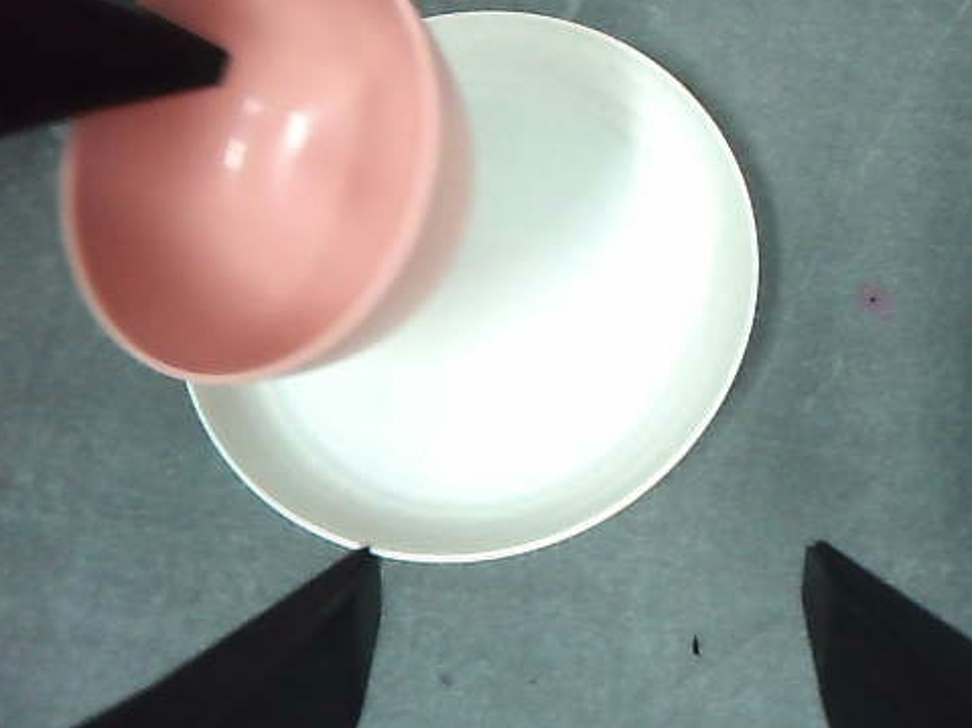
Q: how far forward must the claw go to be level with the plate at (x=573, y=299)
Report lengths in m.
A: 0.208 m.
Q: How far does the bowl at (x=258, y=157) sit from the gripper fingertips, in m?
A: 0.201 m.
